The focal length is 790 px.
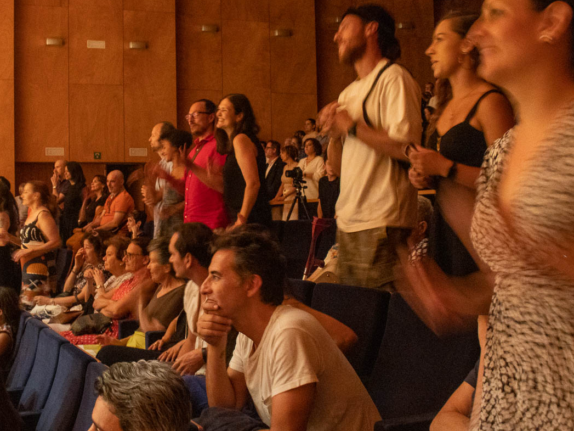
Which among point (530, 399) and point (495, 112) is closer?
point (530, 399)

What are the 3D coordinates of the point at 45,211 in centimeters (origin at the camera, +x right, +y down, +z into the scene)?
(-164, -3, 526)

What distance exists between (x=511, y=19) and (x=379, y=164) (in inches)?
57.5

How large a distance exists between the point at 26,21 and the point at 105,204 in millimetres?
4141

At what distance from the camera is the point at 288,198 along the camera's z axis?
782 centimetres

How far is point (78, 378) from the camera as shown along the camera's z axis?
2721 millimetres

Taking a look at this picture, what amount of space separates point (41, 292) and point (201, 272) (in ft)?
9.58

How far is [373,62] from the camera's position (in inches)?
108

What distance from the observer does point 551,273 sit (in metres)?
1.05

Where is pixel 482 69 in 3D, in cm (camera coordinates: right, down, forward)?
(28, -21, 117)

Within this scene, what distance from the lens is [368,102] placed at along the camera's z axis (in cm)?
265

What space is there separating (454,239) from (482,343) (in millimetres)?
265

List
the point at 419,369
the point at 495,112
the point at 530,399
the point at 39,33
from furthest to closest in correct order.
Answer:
the point at 39,33 → the point at 419,369 → the point at 495,112 → the point at 530,399

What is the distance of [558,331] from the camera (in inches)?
41.1

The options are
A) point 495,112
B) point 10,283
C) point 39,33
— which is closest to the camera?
point 495,112

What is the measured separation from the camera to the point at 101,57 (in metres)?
10.3

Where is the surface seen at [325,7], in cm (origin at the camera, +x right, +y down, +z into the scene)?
(55, -296, 1147)

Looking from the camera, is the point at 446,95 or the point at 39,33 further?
the point at 39,33

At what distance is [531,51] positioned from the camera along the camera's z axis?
1.12 m

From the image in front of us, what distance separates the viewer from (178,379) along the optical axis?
1769 millimetres

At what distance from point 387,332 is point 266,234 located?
25.5 inches

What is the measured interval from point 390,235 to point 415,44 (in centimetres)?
960
